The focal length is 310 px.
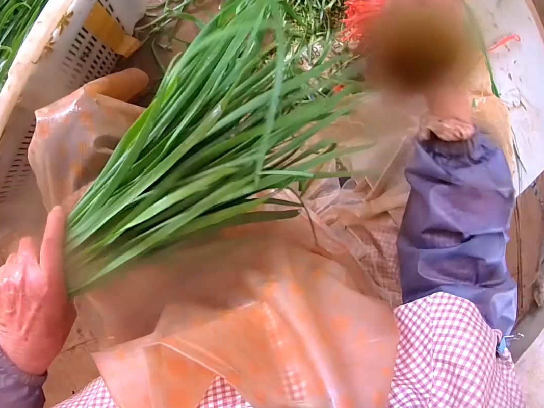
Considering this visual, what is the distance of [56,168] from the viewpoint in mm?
241

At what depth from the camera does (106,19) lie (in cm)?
41.6

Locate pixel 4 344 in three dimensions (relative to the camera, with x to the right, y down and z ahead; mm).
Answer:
(-222, 133, 179)

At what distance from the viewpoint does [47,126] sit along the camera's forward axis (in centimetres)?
23.5

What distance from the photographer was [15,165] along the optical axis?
1.222ft

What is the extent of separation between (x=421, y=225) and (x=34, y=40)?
482 mm

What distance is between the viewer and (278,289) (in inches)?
9.27

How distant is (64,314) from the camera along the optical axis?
0.221m

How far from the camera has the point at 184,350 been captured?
16.3cm

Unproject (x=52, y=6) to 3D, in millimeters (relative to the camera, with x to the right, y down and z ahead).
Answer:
(-245, -244, 250)

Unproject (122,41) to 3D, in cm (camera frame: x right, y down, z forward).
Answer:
(-28.9, -34.1, 52.9)

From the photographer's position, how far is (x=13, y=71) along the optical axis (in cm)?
25.3

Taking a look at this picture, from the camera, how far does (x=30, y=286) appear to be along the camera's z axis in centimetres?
19.7
